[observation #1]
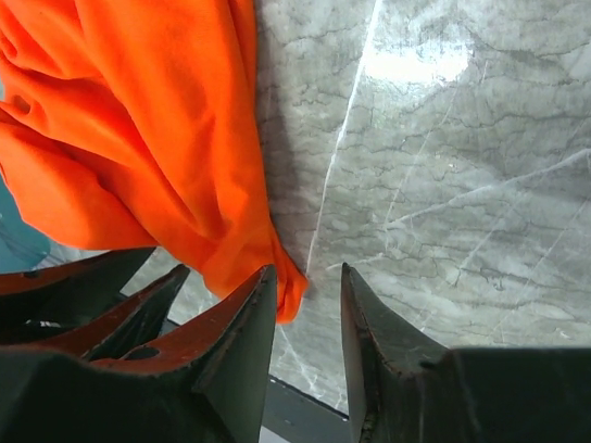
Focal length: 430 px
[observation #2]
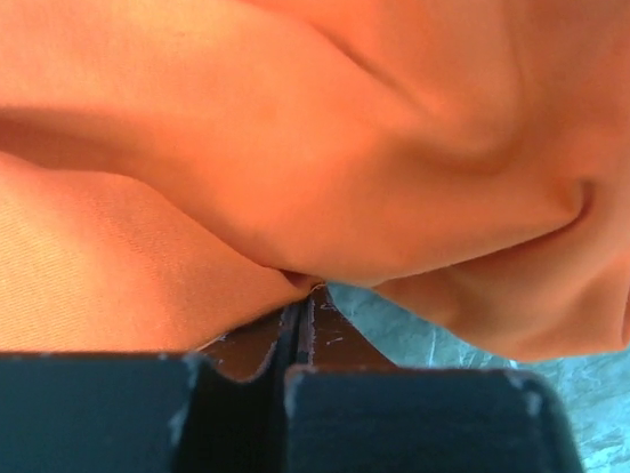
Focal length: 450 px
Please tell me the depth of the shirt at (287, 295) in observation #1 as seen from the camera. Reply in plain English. The z-distance from the camera to the shirt at (287, 295) in observation #1 is 26.2 cm.
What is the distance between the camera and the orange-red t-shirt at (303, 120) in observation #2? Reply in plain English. The z-distance from the camera to the orange-red t-shirt at (303, 120) in observation #2 is 11.0 cm.
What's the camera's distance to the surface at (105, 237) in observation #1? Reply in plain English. The surface at (105, 237) in observation #1 appears at a camera distance of 27.8 cm.
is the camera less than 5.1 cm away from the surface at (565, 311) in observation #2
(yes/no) no
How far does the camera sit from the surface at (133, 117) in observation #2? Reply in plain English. The distance from the camera to the surface at (133, 117) in observation #2 comes out to 10.3 cm.
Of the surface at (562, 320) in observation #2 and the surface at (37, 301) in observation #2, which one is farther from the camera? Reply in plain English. Of the surface at (37, 301) in observation #2 and the surface at (562, 320) in observation #2, the more distant from the viewpoint is the surface at (562, 320) in observation #2.
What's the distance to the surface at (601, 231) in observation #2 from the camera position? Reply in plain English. The depth of the surface at (601, 231) in observation #2 is 9.8 cm.
